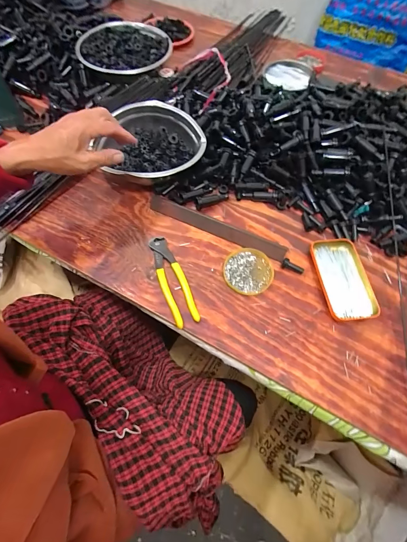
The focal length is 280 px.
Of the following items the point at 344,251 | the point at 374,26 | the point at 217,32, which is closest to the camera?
the point at 344,251

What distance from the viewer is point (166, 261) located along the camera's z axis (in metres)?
0.492

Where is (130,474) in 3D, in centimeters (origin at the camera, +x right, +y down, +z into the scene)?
(-11.7, 32.9, 45.6)

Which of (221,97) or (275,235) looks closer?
(275,235)

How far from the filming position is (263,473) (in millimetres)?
966

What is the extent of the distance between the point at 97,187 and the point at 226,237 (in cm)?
29.0

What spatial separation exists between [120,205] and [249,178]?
266mm

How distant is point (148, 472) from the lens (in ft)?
1.530

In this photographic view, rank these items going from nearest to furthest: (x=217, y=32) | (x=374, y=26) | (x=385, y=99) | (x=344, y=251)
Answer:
(x=344, y=251), (x=385, y=99), (x=217, y=32), (x=374, y=26)

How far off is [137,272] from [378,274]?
419 mm

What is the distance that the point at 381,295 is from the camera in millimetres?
470

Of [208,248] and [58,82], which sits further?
[58,82]

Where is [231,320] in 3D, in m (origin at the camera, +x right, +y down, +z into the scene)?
(0.045, 0.080, 0.451)

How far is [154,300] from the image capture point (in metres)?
0.463

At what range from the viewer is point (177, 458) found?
50.2 cm

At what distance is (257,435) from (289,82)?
44.07 inches

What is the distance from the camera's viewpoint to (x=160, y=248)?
0.502 metres

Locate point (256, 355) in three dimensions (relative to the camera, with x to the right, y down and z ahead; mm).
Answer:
(80, 127, 425)

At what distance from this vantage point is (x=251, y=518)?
925 millimetres

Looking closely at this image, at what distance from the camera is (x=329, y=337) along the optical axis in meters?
0.440

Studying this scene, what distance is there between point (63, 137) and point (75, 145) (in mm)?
18

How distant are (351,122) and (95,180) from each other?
0.537m
